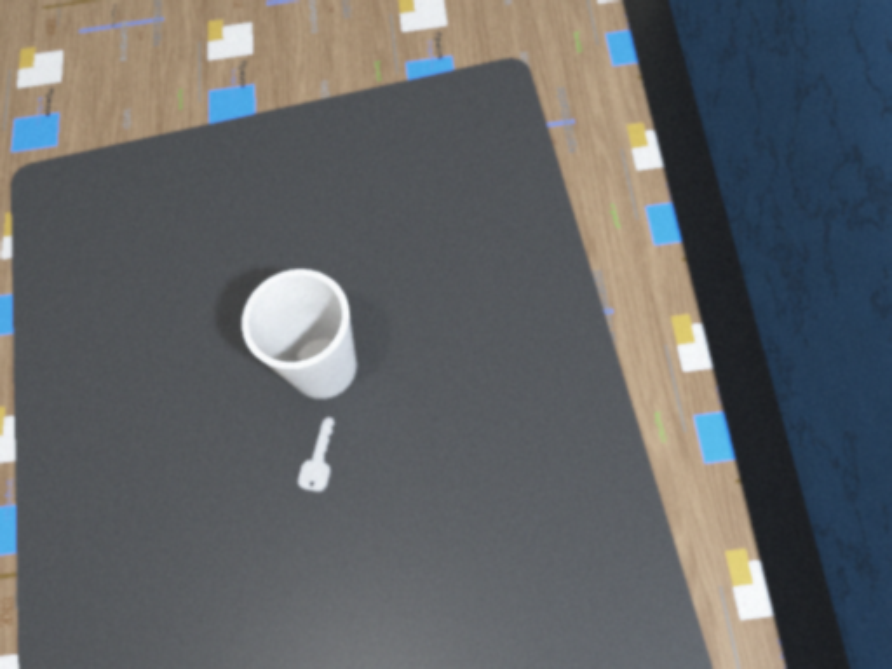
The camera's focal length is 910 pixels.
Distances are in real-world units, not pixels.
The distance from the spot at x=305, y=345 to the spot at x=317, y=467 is 3.5 inches.
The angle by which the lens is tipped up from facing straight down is 23°.
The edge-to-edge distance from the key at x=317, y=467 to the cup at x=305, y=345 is 0.6 inches.
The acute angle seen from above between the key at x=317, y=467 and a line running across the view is 78°.
